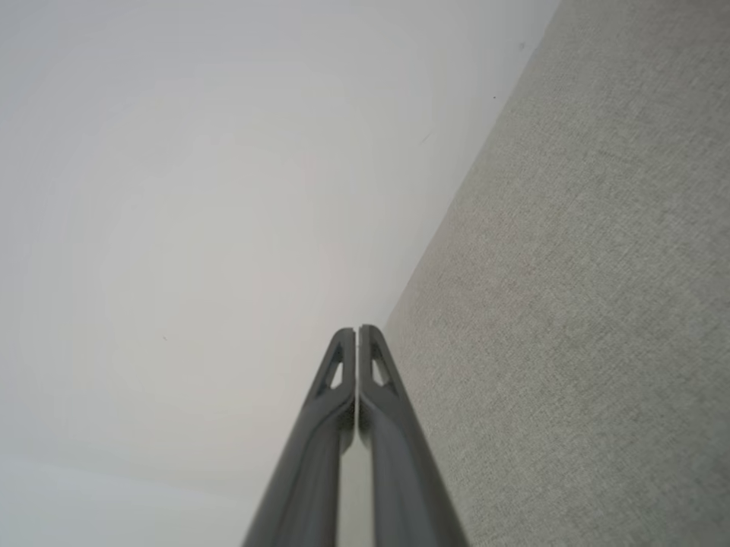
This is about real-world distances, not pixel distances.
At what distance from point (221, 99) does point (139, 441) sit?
75.5 cm

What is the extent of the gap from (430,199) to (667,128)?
433 mm

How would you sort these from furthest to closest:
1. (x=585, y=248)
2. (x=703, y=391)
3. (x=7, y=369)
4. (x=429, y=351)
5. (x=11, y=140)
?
(x=7, y=369) → (x=11, y=140) → (x=429, y=351) → (x=585, y=248) → (x=703, y=391)

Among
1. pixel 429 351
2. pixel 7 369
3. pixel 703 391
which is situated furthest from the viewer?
pixel 7 369

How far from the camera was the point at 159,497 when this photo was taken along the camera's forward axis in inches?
34.32

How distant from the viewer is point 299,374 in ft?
2.569

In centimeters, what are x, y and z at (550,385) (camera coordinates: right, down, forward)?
(9.5, 5.8, 19.6)

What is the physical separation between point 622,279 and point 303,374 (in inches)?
26.87

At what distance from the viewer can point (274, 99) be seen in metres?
0.525

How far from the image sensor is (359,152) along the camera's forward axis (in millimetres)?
567

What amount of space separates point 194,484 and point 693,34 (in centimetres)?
111.3

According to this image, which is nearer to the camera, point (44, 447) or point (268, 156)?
point (268, 156)

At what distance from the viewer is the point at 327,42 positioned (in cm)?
49.6

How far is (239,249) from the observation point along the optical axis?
0.633 m

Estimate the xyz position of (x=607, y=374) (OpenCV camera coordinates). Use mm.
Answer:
(108, 45, 170)

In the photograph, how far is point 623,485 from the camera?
151mm

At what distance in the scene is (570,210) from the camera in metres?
0.222

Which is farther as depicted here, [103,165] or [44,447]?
[44,447]

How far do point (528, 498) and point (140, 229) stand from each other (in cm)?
63.9

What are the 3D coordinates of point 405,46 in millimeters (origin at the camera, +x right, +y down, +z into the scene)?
(55, -302, 500)

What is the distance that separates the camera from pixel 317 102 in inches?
20.87

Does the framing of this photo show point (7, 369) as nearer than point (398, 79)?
No

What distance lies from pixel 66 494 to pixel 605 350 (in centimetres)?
116.9
